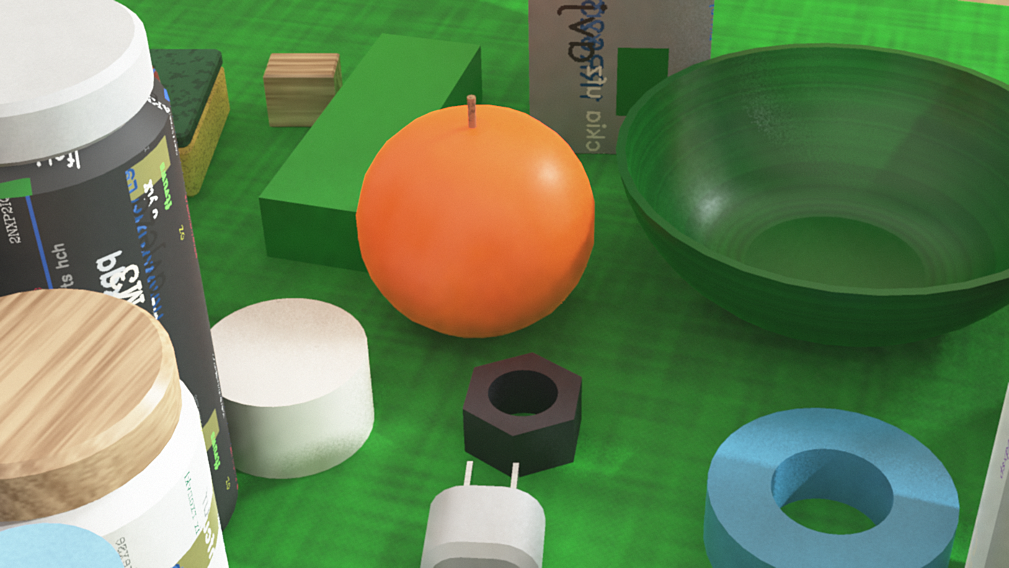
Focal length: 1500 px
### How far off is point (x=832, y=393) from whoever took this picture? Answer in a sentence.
The camera is separated from point (x=832, y=393) by 45.7 centimeters.

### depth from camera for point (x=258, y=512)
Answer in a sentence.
The distance between the lens and point (x=258, y=512) is 42.2 centimeters.

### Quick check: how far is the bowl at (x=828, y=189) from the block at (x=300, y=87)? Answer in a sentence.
Measured in 3D, the distance from the bowl at (x=828, y=189) to the block at (x=300, y=87) is 20.3 centimeters.

